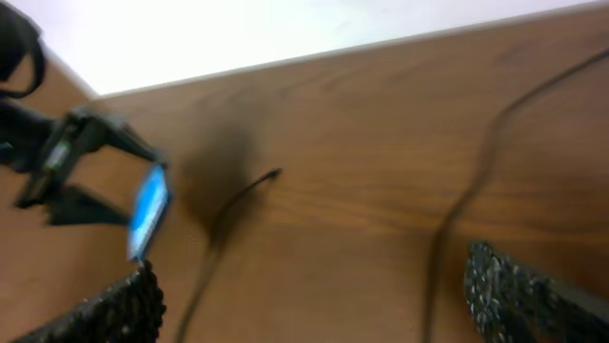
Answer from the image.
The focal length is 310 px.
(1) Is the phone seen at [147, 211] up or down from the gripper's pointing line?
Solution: down
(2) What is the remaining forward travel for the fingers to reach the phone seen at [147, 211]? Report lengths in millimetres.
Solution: approx. 152 millimetres
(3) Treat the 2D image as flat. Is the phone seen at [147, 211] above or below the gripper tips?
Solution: above
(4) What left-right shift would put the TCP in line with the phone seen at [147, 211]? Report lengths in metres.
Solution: left: 0.132 metres
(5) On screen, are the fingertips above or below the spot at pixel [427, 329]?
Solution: above
